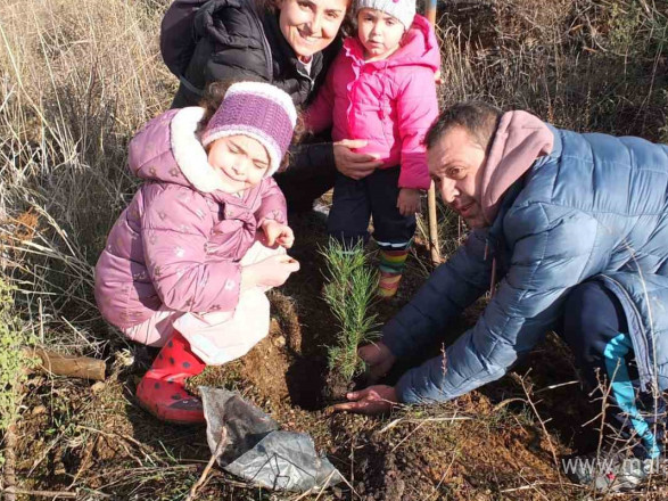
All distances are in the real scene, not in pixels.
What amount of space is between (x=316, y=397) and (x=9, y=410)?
1.20 metres

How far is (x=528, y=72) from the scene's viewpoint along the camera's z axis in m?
4.68

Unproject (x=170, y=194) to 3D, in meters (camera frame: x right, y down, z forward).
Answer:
(-0.58, -0.20, 2.34)

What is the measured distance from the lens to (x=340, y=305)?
2.80m

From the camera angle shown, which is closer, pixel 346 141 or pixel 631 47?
pixel 346 141

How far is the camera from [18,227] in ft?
10.4

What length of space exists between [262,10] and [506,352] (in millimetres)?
1796

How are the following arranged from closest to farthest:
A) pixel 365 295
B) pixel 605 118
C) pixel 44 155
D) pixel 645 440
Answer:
pixel 645 440, pixel 365 295, pixel 44 155, pixel 605 118

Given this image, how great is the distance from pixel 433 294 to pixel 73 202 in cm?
190

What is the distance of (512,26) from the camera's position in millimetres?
4873

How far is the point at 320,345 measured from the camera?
10.0ft

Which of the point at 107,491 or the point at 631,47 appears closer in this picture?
the point at 107,491

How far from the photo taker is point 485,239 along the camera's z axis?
2.60 metres

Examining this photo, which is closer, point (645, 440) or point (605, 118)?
point (645, 440)

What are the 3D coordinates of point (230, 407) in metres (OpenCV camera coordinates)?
(-0.40, 0.60, 2.52)

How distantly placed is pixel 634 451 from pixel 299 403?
138 centimetres

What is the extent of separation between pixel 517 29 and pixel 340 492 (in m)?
3.89

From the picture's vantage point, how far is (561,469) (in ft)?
7.95

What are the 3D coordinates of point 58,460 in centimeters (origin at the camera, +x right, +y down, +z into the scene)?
(-104, 79, 251)

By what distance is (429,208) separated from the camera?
329 cm

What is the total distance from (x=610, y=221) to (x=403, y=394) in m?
1.02

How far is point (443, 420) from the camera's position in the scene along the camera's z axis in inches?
97.5

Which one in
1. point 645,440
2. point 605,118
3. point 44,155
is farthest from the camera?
point 605,118
